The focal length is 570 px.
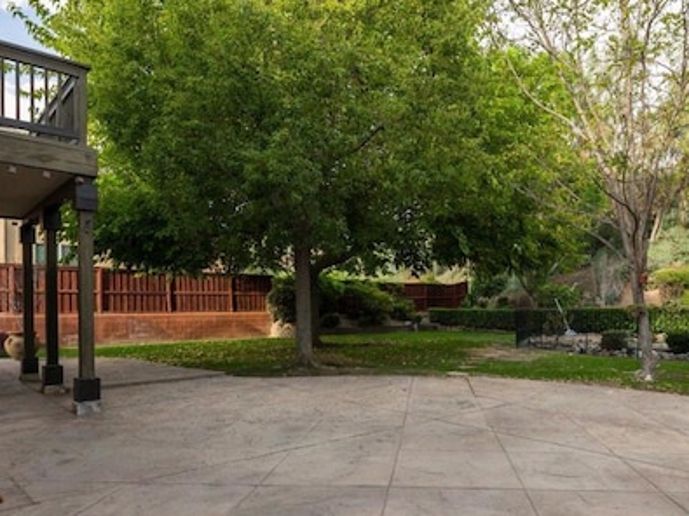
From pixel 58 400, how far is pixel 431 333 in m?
17.0

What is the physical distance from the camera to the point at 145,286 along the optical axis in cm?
1933

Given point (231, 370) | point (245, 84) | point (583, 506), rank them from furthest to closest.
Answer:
point (231, 370), point (245, 84), point (583, 506)

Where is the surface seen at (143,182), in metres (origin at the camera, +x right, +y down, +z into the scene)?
(-4.59, -1.73, 13.84)

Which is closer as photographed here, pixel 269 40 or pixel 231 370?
pixel 269 40

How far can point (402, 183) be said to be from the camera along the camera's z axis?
1057cm

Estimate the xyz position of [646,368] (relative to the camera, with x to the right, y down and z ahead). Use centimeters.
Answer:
(563, 206, 990)

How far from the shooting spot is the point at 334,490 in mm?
4263

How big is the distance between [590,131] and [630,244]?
7.58 feet

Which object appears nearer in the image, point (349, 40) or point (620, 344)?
point (349, 40)

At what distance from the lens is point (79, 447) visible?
585 centimetres

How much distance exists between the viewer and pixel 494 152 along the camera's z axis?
13291 mm

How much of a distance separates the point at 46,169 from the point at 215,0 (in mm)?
5289

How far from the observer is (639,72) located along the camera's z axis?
33.6 ft

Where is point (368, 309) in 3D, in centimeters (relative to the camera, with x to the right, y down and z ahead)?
(114, 231, 2507)

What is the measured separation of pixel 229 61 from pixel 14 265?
10.6m

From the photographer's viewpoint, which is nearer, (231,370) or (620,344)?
(231,370)

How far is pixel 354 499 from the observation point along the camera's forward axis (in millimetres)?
4050

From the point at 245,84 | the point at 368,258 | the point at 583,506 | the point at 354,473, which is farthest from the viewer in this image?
the point at 368,258

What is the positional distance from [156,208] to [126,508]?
34.7 feet

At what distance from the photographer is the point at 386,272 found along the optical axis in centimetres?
1609

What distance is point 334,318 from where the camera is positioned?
23650 mm

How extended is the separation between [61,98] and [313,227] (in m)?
4.51
